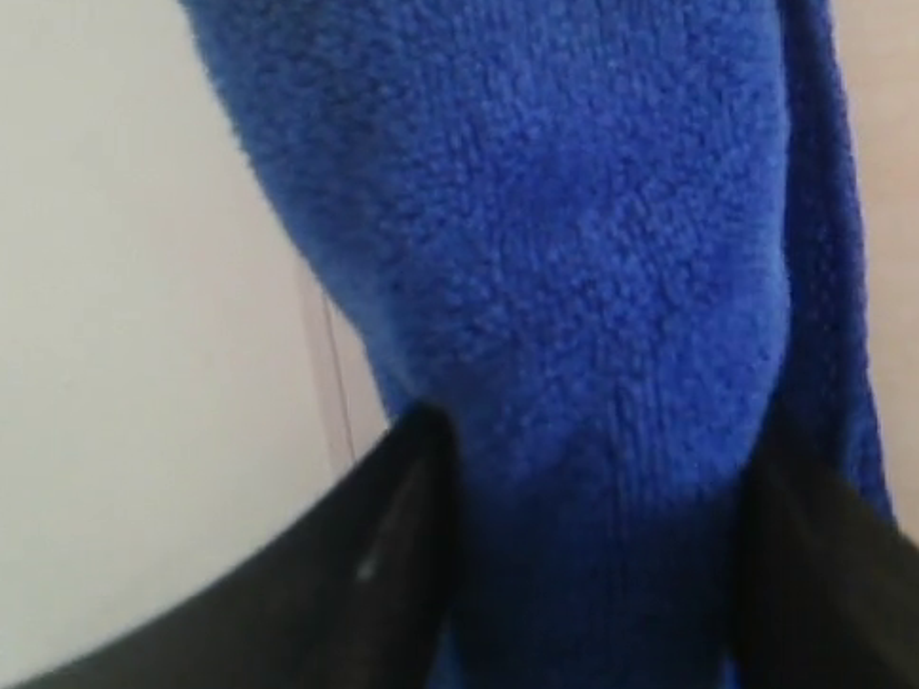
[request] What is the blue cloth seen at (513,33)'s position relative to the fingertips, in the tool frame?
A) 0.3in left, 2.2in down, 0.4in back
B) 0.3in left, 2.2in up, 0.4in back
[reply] B
